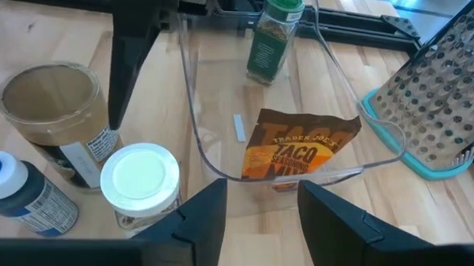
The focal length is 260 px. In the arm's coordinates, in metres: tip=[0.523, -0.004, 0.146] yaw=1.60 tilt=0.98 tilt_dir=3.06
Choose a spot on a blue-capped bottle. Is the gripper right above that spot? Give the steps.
Blue-capped bottle: at (29, 201)
Where the gripper would land: (227, 261)
Gap right in the picture ≈ -0.142 m
Gap up in the picture ≈ 0.018 m
Picture right, in the arm's axes = (cos(yaw), sin(yaw)) = (cos(1.60), sin(1.60)) = (-0.029, 1.000)
Picture up, in the arm's axes = (-sin(yaw), cos(yaw)) = (-1.000, -0.029)
Move = gap right × picture right + gap up × picture up = -0.142 × (-0.029, 1.000) + 0.018 × (-1.000, -0.029) = (-0.014, -0.143) m
New position = tip + move = (0.523, -0.004) + (-0.014, -0.143) = (0.509, -0.147) m
Distance to move = √((-0.014)² + (-0.143)²) = 0.144 m
Lined up (within 0.02 m)? 0.144 ≥ 0.02, so no
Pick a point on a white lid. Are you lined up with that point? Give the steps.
White lid: at (140, 170)
Where the gripper would land: (227, 261)
Gap right in the picture ≈ -0.066 m
Gap up in the picture ≈ 0.028 m
Picture right, in the arm's axes = (cos(yaw), sin(yaw)) = (cos(1.60), sin(1.60)) = (-0.029, 1.000)
Picture up, in the arm's axes = (-sin(yaw), cos(yaw)) = (-1.000, -0.029)
Move = gap right × picture right + gap up × picture up = -0.066 × (-0.029, 1.000) + 0.028 × (-1.000, -0.029) = (-0.026, -0.067) m
New position = tip + move = (0.523, -0.004) + (-0.026, -0.067) = (0.497, -0.071) m
Distance to move = √((-0.026)² + (-0.067)²) = 0.072 m
Lined up (within 0.02 m)? 0.072 ≥ 0.02, so no
